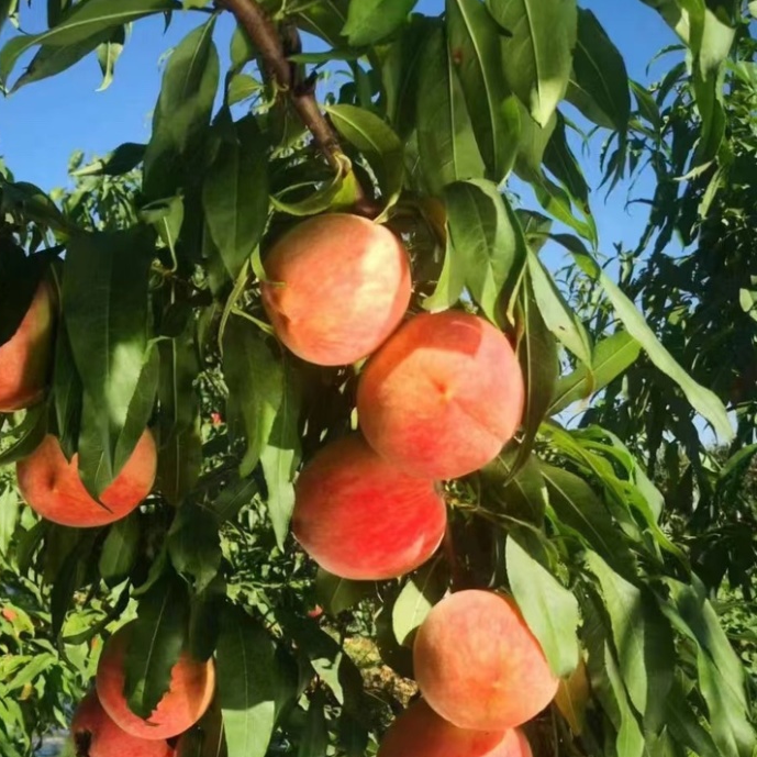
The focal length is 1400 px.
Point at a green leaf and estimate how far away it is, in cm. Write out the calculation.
Position in the image: (109, 345)
Endpoints: (109, 230), (109, 483)
Apparent span = 483 - 230 = 253 px
Physical span ≈ 10.9 cm
Distance from the camera = focal length * physical span / apparent span = 1400 * 10.9 / 253 = 60.3 cm
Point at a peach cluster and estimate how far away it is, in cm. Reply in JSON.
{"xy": [403, 519], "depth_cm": 72.1}
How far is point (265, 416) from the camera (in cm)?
67.2
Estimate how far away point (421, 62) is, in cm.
60.6
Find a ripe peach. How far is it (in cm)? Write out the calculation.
Position in the image: (442, 396)
Endpoints: (381, 455), (503, 334)
Apparent span = sqrt((503 - 381)^2 + (455 - 334)^2) = 172 px
Physical span ≈ 8.1 cm
Distance from the camera = focal length * physical span / apparent span = 1400 * 8.1 / 172 = 65.9 cm
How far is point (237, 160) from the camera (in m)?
0.611
